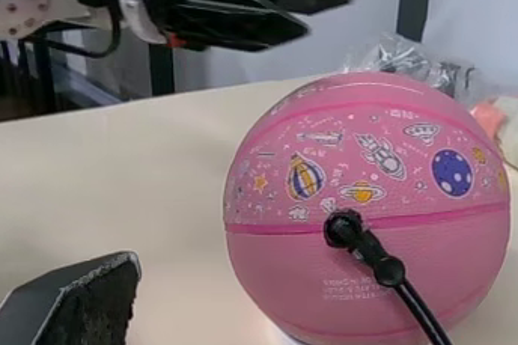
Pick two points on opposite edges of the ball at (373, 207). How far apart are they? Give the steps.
True size ≈ 15.7 cm
Edge pixels: (253, 298), (480, 128)
Size in the image = √((480 - 253)² + (298 - 128)²) = 284 px
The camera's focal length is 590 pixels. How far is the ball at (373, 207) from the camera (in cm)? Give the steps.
Distance from the camera = focal length · true size / size in the image = 590 · 15.7 / 284 = 32.6 cm
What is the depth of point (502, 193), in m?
0.318
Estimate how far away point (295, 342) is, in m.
0.378
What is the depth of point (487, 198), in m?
0.310
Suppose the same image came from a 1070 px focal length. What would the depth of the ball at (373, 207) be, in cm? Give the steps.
Distance from the camera = focal length · true size / size in the image = 1070 · 15.7 / 284 = 59.2 cm
